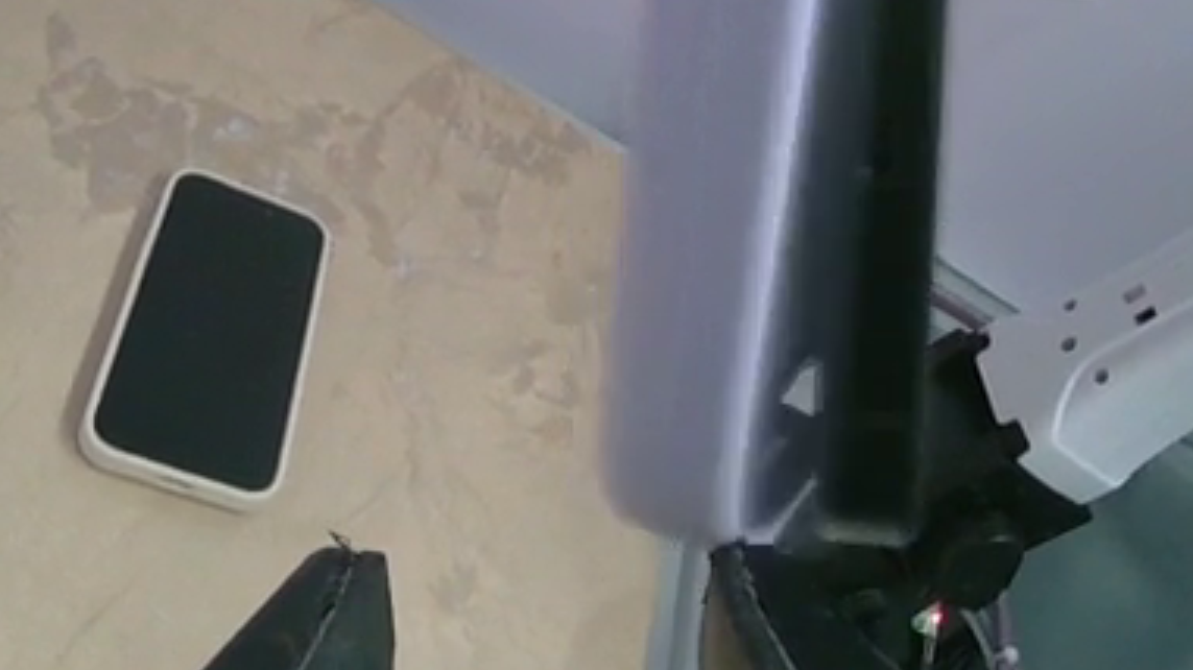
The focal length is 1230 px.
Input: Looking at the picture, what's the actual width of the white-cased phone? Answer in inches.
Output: 3.0 in.
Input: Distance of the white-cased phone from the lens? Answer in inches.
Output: 18.9 in.
